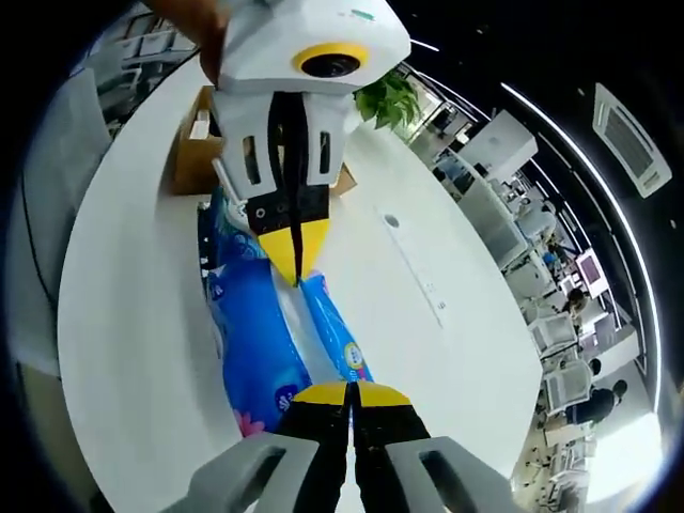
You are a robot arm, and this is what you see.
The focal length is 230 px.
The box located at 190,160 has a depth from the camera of 20.1 centimeters.
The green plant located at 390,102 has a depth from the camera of 51.6 centimeters.
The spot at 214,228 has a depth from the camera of 21.3 centimeters.
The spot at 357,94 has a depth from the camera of 48.4 centimeters.
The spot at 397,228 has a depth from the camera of 47.8 centimeters.
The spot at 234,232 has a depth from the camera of 18.8 centimeters.
